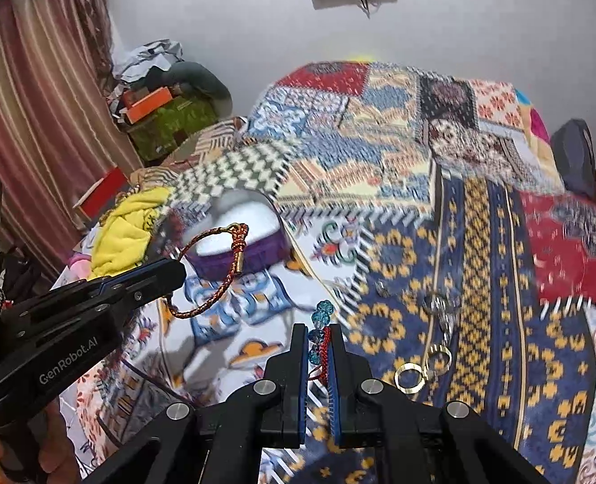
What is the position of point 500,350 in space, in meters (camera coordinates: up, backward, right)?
(-0.066, -0.131, 0.128)

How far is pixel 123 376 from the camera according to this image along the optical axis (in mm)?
191

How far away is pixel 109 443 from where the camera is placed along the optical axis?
14.8 cm

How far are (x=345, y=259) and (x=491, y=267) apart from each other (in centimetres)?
13.1

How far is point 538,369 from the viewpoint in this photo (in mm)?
99

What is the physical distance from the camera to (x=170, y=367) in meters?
0.187

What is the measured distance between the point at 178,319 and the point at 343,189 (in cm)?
19.7

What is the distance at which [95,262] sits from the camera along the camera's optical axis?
48.8 cm

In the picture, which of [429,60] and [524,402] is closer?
[524,402]

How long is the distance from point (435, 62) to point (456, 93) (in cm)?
79.0

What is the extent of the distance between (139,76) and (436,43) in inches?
63.35

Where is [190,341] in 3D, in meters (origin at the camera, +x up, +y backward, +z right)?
(-0.078, -0.201, -0.087)

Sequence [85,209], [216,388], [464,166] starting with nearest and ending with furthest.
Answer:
[216,388] → [464,166] → [85,209]

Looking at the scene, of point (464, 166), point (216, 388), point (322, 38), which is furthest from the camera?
point (322, 38)

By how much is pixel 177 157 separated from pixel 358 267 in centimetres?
112.6

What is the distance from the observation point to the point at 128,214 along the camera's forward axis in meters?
0.522

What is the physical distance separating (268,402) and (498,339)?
6.18 inches

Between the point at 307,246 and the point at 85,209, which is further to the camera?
the point at 85,209

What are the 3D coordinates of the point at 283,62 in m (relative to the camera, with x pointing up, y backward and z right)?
(1.026, -1.343, -0.091)

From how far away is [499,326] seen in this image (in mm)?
146

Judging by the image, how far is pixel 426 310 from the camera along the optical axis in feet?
0.624

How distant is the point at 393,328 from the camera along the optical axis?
18.4 centimetres

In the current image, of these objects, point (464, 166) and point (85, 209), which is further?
point (85, 209)
